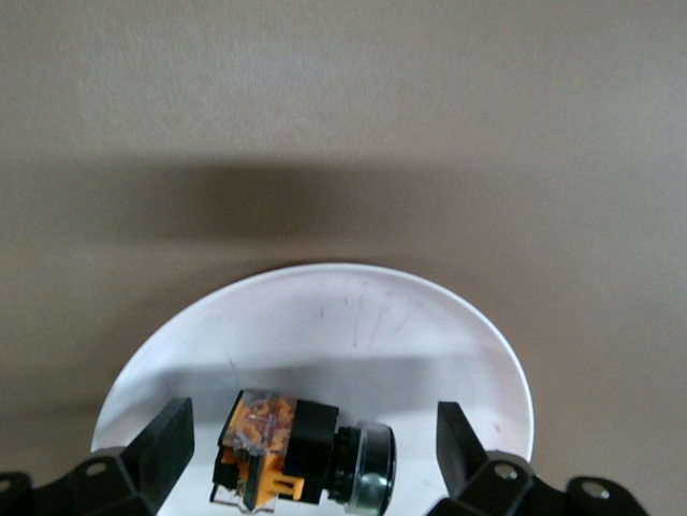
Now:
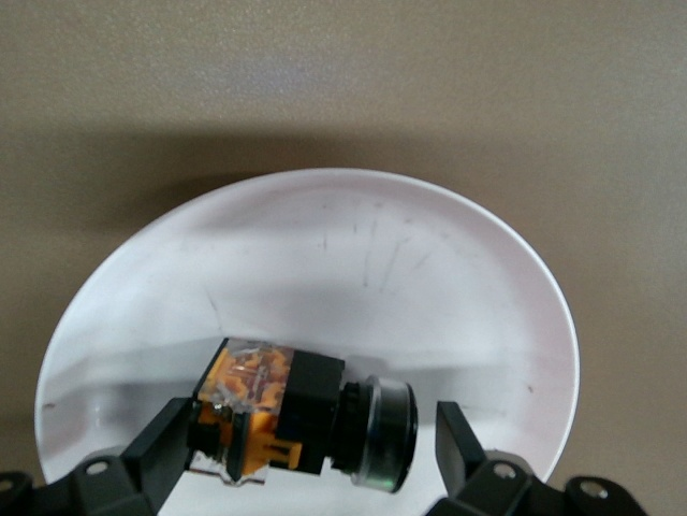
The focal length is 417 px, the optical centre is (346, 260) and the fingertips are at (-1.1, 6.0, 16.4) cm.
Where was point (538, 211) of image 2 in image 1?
[495, 283]
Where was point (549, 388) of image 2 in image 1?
[511, 428]
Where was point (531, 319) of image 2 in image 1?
[493, 372]
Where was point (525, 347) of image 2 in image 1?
[490, 396]
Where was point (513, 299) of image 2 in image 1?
[478, 355]
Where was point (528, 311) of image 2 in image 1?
[490, 367]
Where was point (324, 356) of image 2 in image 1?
[322, 404]
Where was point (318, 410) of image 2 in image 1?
[317, 451]
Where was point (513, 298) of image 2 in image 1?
[477, 354]
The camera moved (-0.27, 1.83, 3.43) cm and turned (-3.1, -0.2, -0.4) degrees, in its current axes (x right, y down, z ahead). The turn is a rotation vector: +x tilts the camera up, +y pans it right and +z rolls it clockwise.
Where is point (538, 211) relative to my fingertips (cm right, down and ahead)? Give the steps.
In image 1: (495, 283)
Lens distortion: small
With the camera's turn undone = (495, 283) rotated by (3.1, 0.2, 0.4) degrees = (496, 261)
Shift in y = 261 - 211 = 50 px
Pixels from centre = 261 - 260 = 1 px
Depth = (focal length * move down - pixels from centre * move ahead) / shift = (417 * 1.83 - 1 * 3.43) / 50 = (763.11 - 3.43) / 50 = 759.68 / 50 = 15.2 cm
Right of the camera = (x - centre x) * depth / focal length = (538 - 346) * 15.2 / 417 = 7.0 cm
Down from the camera = (y - centre y) * depth / focal length = (211 - 260) * 15.2 / 417 = -1.8 cm
Offset = (right, down, depth) - fingertips = (7.0, -1.8, 15.2) - (-1.1, 6.0, 16.4) = (8.1, -7.8, -1.2) cm
Is that point where the fingertips would close? no
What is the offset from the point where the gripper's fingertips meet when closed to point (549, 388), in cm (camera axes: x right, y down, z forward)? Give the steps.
In image 1: (511, 428)
Lens distortion: small
With the camera's turn undone = (511, 428) rotated by (3.1, 0.2, 0.4) degrees = (508, 404)
Shift in x = 508 - 549 = -41 px
Pixels from centre = 508 - 346 = 162 px
Depth = (focal length * move right - pixels from centre * move ahead) / shift = (417 * (-0.27) - 162 * 3.43) / (-41) = (-112.59 - 555.66) / (-41) = -668.25 / (-41) = 16.3 cm
Right of the camera = (x - centre x) * depth / focal length = (549 - 346) * 16.3 / 417 = 7.9 cm
Down from the camera = (y - centre y) * depth / focal length = (388 - 260) * 16.3 / 417 = 5.0 cm
Offset = (right, down, depth) - fingertips = (7.9, 5.0, 16.3) - (-1.1, 6.0, 16.4) = (9.0, -1.0, -0.1) cm
Is that point where the fingertips would close? no
